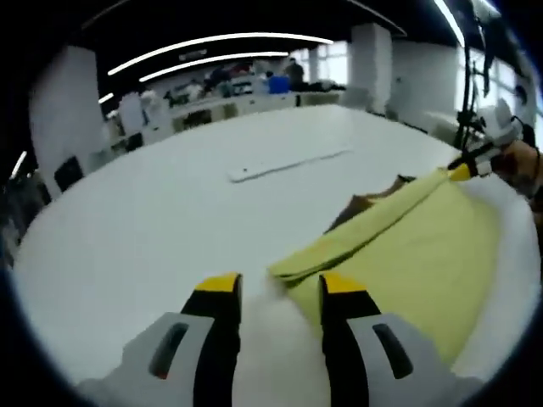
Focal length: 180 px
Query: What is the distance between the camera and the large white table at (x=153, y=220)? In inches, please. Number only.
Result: 8.7
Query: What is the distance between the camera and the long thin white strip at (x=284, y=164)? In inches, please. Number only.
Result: 12.7
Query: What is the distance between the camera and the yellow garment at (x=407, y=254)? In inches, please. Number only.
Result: 5.5
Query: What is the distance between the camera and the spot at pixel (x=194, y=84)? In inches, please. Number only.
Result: 177.6
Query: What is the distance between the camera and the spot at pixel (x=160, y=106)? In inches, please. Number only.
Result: 58.8
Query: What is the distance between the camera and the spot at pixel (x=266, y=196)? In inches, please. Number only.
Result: 9.7
